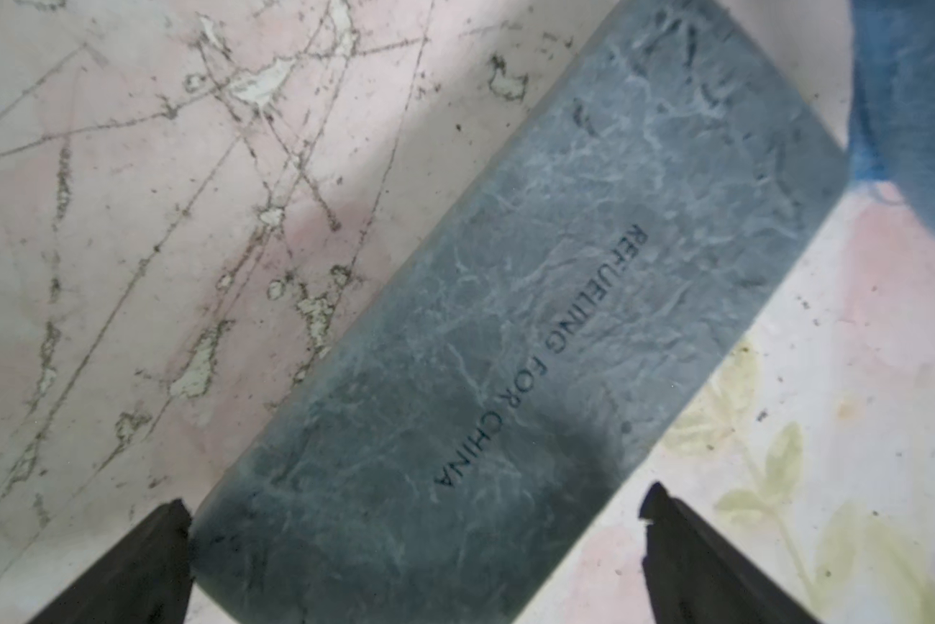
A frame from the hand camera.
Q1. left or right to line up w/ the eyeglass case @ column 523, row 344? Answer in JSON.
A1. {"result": "right"}

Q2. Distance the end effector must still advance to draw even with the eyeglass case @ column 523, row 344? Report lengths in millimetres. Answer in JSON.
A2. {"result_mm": 20}

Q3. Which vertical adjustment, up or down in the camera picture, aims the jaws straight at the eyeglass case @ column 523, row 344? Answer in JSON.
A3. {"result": "up"}

